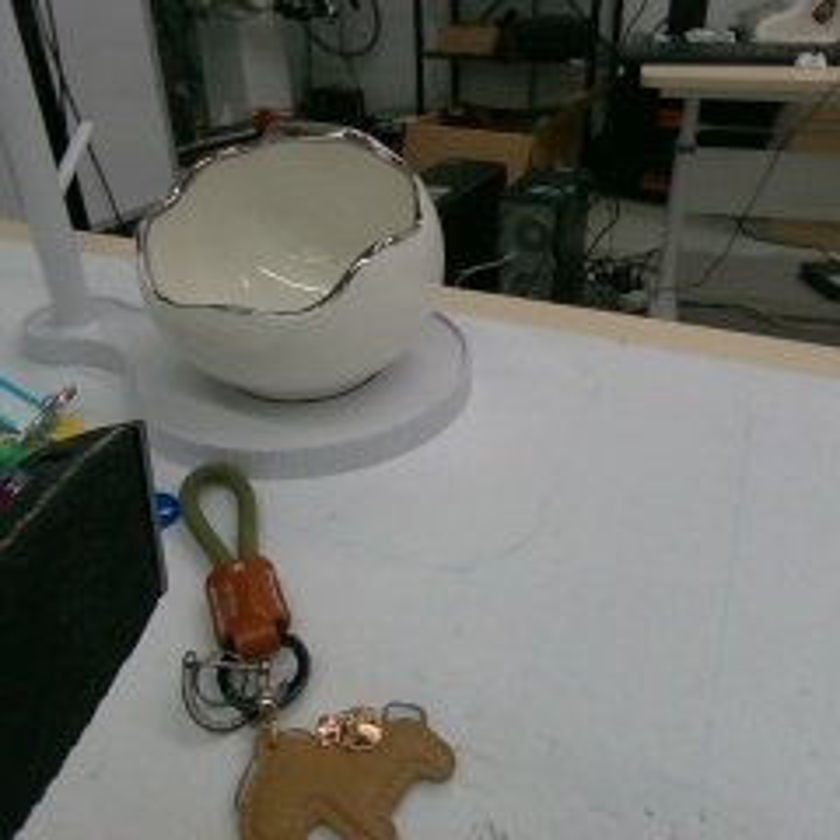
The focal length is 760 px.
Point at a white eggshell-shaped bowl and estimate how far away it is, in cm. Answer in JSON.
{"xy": [288, 278], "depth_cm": 38.6}
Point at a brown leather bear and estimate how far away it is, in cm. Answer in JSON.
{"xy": [323, 782], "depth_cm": 20.0}
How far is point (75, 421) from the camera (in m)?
0.353
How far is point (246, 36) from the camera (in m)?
2.613
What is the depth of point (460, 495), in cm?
30.6
